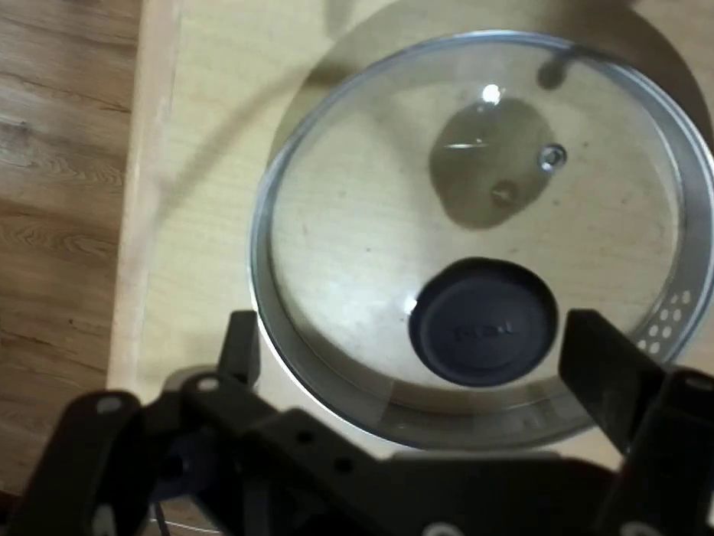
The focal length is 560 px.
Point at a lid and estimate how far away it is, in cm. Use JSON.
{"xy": [470, 211], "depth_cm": 27.1}
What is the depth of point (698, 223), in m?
0.24
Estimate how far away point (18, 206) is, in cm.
120.6
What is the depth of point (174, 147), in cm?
28.1
